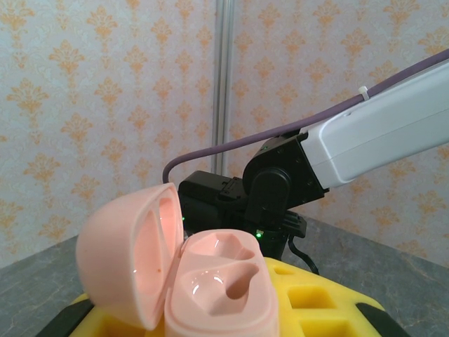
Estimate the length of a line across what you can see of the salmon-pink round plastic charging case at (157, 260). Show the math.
Actual span ≈ 4.2 cm
Edges: (76, 260), (264, 260)
Apparent span = 264 - 76 = 188 px
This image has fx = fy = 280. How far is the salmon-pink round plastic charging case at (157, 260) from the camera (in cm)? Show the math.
Depth = focal length · actual span / apparent span = 280 · 4.2 / 188 = 6.3 cm
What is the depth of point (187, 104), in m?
0.737
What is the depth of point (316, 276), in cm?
7.3
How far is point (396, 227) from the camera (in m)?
0.627
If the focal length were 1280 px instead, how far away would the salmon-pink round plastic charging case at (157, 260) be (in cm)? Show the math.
Depth = focal length · actual span / apparent span = 1280 · 4.2 / 188 = 28.6 cm
